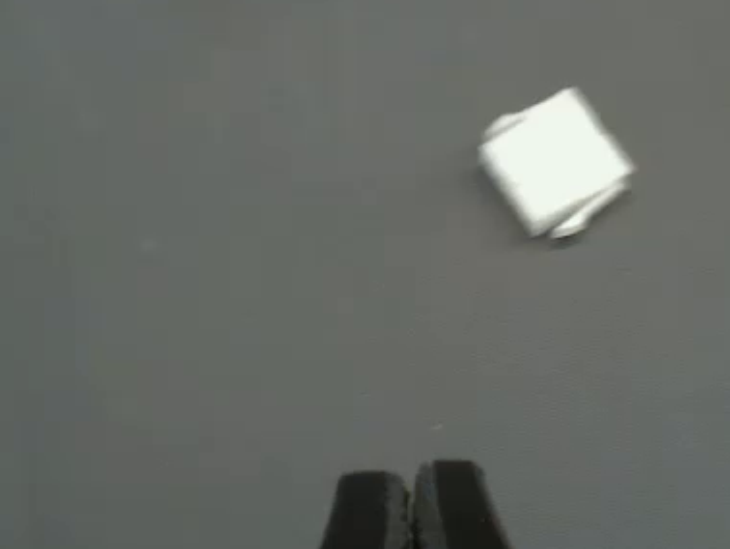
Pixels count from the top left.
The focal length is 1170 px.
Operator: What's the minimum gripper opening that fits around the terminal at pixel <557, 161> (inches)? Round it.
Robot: Roughly 1 inch.
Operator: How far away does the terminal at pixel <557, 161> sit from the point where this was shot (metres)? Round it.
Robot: 0.26 metres from the camera.
